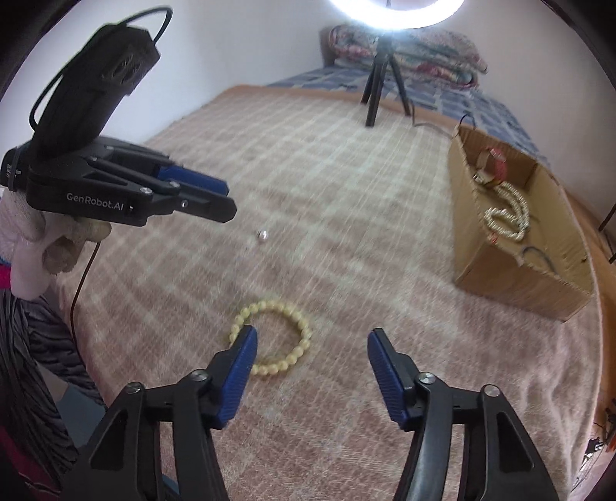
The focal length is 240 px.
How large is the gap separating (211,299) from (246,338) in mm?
108

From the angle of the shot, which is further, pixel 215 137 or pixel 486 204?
pixel 215 137

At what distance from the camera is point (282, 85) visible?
651 mm

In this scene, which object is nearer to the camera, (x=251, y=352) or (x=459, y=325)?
(x=251, y=352)

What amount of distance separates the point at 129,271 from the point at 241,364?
0.224m

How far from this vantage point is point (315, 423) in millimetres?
135

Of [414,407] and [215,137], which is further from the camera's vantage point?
[215,137]

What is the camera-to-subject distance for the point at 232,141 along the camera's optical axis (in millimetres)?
353

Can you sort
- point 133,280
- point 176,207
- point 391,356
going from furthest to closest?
1. point 133,280
2. point 176,207
3. point 391,356

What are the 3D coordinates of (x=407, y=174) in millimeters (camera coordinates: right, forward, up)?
(126, 273, 121)

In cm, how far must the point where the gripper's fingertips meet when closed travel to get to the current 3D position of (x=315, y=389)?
5.1

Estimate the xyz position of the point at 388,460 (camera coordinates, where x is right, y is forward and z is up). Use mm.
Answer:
(54, 115, -131)

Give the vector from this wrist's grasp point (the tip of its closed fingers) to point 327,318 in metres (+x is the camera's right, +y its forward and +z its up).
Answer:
(0.013, 0.049, -0.002)

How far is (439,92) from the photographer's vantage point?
0.659 meters

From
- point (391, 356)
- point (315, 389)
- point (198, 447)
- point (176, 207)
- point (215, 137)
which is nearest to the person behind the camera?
point (198, 447)

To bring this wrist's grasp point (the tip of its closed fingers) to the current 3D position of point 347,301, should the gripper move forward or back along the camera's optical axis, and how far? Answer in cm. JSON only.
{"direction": "forward", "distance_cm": 5.5}

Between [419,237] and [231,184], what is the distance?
0.757ft

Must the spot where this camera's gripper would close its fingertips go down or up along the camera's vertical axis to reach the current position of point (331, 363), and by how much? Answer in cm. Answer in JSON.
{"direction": "down", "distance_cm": 3.1}

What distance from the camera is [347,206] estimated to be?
242 mm

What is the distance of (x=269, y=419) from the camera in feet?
0.452

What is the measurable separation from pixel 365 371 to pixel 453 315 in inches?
3.50

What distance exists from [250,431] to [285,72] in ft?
3.607

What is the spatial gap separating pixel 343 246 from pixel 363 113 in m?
0.361

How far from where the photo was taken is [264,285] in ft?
0.645

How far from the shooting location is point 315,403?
0.143 meters

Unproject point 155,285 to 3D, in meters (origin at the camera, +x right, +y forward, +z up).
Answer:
(-0.156, 0.203, -0.018)

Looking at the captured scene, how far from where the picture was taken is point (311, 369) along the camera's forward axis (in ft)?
0.516
